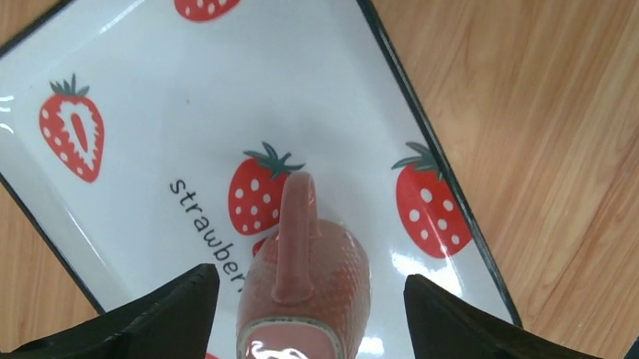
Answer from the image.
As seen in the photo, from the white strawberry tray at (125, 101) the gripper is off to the right.
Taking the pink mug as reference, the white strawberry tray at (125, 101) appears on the left side in the photo.
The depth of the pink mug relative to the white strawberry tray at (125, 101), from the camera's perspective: closer.
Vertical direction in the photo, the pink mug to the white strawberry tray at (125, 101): up.
